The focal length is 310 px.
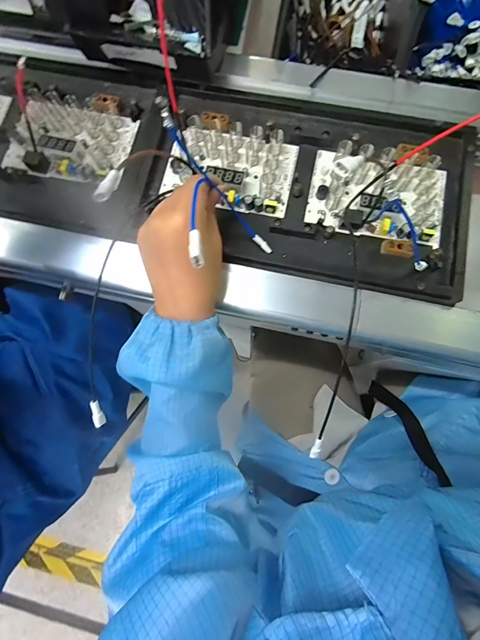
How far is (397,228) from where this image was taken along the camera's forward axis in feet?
1.023

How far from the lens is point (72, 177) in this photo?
1.104 feet

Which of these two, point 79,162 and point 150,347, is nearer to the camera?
point 150,347

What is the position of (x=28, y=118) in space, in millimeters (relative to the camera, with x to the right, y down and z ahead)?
(-237, -226, 348)

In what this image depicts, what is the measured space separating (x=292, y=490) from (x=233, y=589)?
0.797 ft

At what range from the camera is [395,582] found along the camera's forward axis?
16.8 centimetres

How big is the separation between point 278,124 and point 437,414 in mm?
442

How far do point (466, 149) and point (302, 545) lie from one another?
1.315 feet

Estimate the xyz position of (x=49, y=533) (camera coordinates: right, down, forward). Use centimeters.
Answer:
(-56.7, 63.6, 92.3)

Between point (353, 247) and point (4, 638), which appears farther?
point (4, 638)

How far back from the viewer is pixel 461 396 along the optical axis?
18.21 inches

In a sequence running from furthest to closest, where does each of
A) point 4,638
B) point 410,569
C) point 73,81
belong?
point 4,638 → point 73,81 → point 410,569

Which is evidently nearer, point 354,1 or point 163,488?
point 163,488

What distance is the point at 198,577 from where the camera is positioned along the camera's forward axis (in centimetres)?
19.2

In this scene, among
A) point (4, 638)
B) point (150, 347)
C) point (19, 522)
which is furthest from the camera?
point (4, 638)

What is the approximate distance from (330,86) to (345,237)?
178 millimetres

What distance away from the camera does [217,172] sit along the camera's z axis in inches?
12.50

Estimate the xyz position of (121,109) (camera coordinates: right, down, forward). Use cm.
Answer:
(-13.4, -23.7, 34.9)

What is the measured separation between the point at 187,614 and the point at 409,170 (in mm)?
406

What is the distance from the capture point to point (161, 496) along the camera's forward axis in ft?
0.890

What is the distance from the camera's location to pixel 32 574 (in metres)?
0.923

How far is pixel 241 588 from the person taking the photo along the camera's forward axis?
0.192m

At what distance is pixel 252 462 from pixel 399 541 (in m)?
0.333
